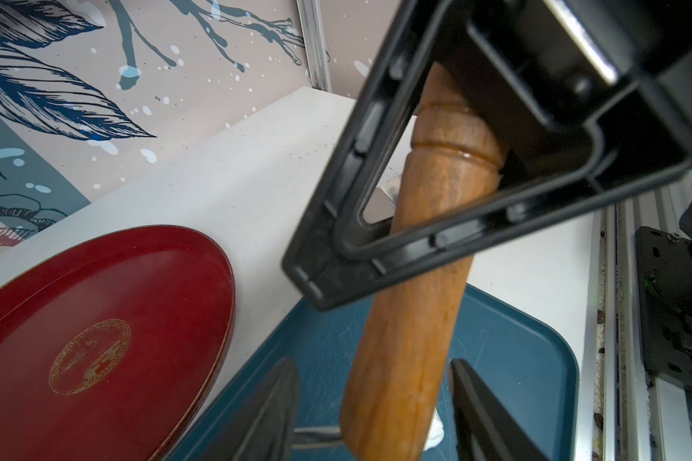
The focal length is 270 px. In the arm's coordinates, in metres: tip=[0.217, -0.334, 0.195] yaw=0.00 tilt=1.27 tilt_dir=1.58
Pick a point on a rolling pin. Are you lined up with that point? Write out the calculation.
Rolling pin: pixel (411, 314)
Going straight down, the gripper lands at: (376, 368)
Gap right in the picture ≈ 0.010 m
Gap up in the picture ≈ 0.000 m
Picture right, in the arm's axes = (cos(yaw), sin(yaw)) = (cos(0.00), sin(0.00)) = (1.000, 0.000)
Picture up, in the arm's axes = (-sin(yaw), cos(yaw)) = (0.000, 1.000)
Move = gap right × picture right + gap up × picture up = 0.010 × (1.000, 0.000) + 0.000 × (0.000, 1.000) = (0.010, 0.000) m
New position = tip + move = (0.217, -0.334) + (0.010, 0.000) = (0.227, -0.334) m
Distance to move = √(0.010² + 0.000²) = 0.010 m
Lined up (within 0.02 m)? 0.010 < 0.02, so yes
